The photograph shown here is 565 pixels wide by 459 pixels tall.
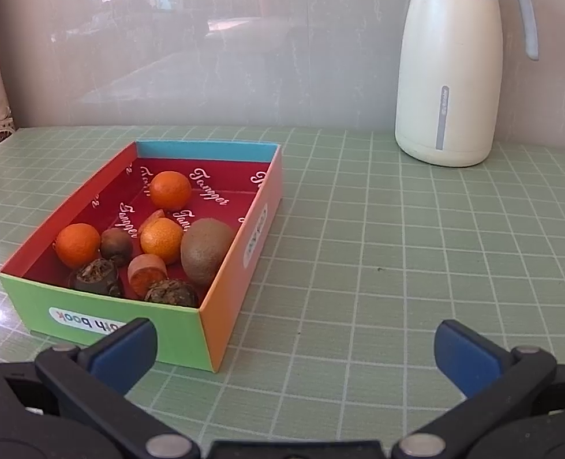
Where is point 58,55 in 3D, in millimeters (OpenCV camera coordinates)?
(-413, -316, 662)

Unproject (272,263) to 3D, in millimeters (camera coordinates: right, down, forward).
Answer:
(-8, 29, 358)

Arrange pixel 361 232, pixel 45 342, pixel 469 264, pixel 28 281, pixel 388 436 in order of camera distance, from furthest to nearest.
pixel 361 232 > pixel 469 264 > pixel 45 342 > pixel 28 281 > pixel 388 436

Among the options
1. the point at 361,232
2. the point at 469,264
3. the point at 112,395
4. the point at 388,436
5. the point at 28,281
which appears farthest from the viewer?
the point at 361,232

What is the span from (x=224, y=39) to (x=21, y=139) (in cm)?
40.5

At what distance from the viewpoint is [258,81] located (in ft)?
2.031

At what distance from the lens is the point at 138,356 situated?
0.373 feet

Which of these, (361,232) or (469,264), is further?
(361,232)

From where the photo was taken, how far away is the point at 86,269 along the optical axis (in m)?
0.302

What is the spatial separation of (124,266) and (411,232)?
0.256m

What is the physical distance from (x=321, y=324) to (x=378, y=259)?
9.0cm

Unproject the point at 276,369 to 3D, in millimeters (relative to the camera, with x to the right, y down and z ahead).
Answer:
(-4, 90, 264)

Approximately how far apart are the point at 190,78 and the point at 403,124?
34.4cm

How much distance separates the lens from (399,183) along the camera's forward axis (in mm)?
462

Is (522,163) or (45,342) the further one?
(522,163)

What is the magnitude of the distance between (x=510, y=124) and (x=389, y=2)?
249 millimetres

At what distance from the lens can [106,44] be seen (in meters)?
0.634

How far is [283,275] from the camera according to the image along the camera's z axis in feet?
1.127

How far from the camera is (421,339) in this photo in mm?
277

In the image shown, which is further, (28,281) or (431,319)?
(431,319)

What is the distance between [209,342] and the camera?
24.9 centimetres

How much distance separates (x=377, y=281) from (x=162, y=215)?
19.2 cm

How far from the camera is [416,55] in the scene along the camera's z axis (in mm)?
445
